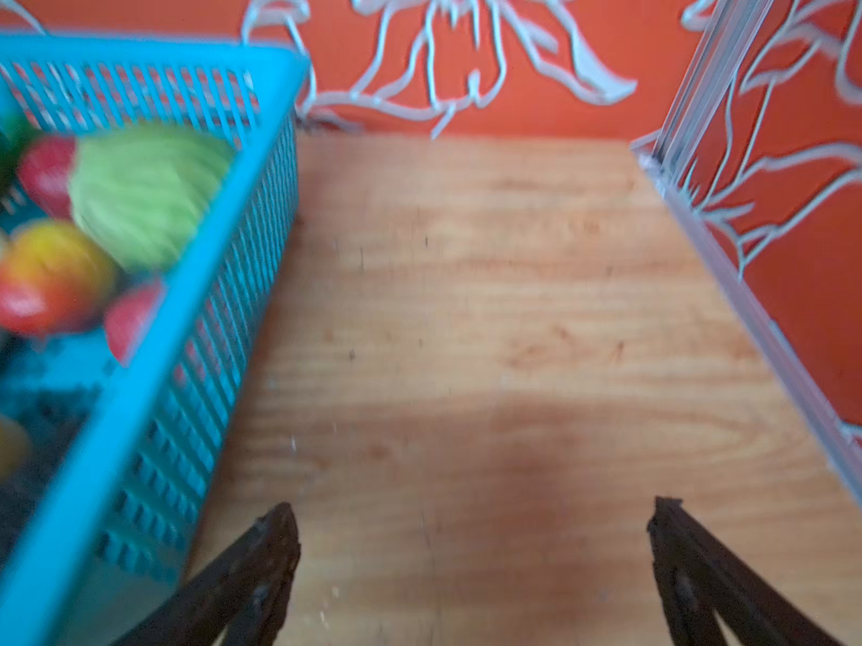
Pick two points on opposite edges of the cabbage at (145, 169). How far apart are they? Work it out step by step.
True size ≈ 8.0 cm
Edge pixels: (106, 251), (168, 124)
Size in the image = √((168 − 106)² + (251 − 124)²) = 141 px
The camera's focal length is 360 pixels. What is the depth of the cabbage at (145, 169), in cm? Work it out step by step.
Distance = focal length × true size / size in the image = 360 × 8.0 / 141 = 20.4 cm
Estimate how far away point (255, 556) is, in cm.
7.6
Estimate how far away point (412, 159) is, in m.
0.382
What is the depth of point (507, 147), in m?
0.410
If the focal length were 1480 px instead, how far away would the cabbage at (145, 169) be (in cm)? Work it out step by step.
Distance = focal length × true size / size in the image = 1480 × 8.0 / 141 = 84.0 cm
